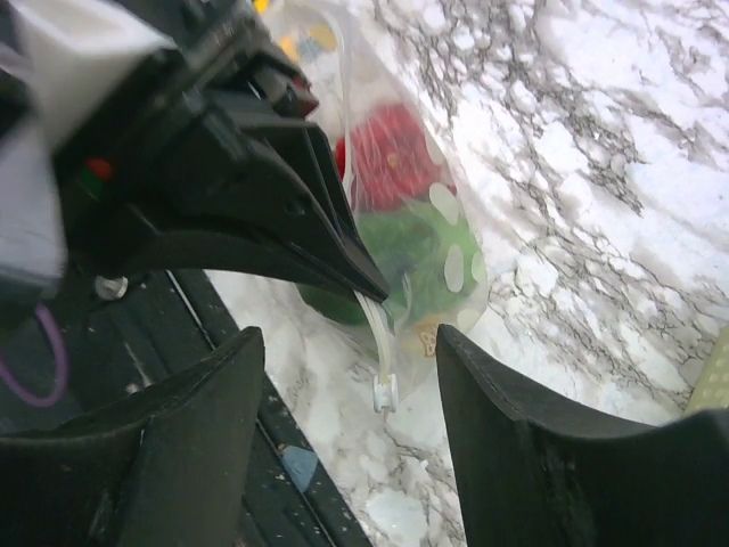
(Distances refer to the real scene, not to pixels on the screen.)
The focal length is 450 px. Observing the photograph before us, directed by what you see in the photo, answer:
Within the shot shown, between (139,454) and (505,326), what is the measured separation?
37.6 cm

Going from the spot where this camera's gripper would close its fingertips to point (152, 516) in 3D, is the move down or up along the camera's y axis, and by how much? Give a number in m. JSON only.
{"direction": "down", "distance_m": 0.018}

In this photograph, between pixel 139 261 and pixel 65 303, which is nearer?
pixel 139 261

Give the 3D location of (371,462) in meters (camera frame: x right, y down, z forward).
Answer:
(0.004, 0.160, 0.382)

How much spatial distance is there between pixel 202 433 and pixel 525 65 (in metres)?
0.500

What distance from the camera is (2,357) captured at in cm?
41.0

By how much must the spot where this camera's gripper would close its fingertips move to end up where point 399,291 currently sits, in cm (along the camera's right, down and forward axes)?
(2.2, -1.2, 7.8)

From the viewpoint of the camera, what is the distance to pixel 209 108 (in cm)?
10.0

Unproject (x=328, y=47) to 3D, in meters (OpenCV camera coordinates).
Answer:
(-0.042, -0.248, 0.482)

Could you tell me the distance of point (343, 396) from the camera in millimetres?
396

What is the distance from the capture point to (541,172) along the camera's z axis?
1.446 feet

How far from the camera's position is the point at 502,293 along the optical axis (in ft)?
1.354

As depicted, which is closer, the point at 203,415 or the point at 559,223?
the point at 203,415

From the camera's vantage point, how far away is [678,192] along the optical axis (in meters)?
0.431

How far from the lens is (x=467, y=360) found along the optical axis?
10.7 cm

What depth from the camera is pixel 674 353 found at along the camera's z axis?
0.395m

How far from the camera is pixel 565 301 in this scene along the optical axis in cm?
41.0

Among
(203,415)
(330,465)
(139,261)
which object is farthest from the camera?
(330,465)

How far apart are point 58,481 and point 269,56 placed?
128 mm

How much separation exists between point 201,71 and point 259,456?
0.357 meters

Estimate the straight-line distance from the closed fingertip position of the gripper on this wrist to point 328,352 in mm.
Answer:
263

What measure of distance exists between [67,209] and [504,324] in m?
0.364

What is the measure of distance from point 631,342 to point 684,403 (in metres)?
0.066

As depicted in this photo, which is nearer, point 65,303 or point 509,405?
point 509,405

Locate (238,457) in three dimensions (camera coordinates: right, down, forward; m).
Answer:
(-0.033, 0.046, 0.114)

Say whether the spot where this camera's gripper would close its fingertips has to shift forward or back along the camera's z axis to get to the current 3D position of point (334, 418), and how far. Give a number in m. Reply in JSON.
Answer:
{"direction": "forward", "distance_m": 0.243}

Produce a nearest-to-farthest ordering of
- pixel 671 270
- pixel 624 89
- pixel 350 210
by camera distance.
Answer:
1. pixel 350 210
2. pixel 671 270
3. pixel 624 89
